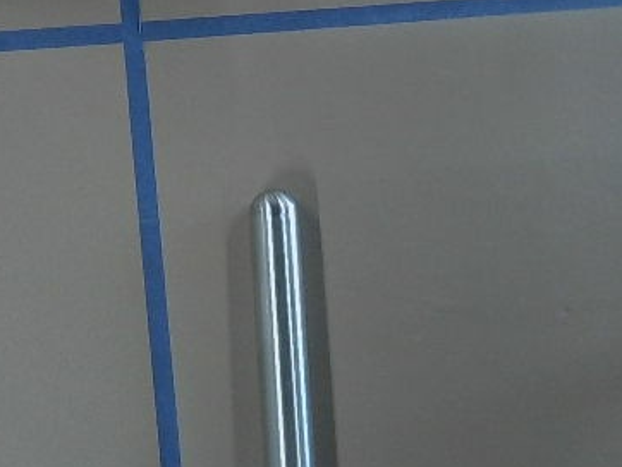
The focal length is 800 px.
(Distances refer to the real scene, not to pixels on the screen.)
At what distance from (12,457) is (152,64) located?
20.1cm

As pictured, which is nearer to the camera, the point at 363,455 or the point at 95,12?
the point at 95,12

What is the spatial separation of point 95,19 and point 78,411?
7.48 inches

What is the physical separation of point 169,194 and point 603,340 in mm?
234

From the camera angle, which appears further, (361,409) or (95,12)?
(361,409)

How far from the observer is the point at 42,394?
1.266ft

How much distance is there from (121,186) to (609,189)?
248 millimetres

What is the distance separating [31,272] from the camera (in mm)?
382

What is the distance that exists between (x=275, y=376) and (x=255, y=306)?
3.5 centimetres

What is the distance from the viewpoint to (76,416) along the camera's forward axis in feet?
1.275

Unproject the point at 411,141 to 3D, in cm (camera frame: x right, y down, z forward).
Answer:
(5.1, -4.6, 40.3)

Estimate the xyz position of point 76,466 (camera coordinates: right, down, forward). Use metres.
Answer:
(-0.113, 0.112, 0.390)

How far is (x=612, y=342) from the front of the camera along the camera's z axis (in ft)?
1.383

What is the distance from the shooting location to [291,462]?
38.7 cm

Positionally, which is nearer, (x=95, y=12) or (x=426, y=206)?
(x=95, y=12)

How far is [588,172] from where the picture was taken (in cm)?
41.5

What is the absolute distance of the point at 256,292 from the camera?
38.8 cm

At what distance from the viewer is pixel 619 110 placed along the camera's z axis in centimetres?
41.6

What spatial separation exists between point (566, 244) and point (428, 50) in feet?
0.399

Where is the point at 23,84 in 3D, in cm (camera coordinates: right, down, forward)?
(-13.9, -7.1, 37.7)

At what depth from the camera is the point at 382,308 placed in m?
0.405
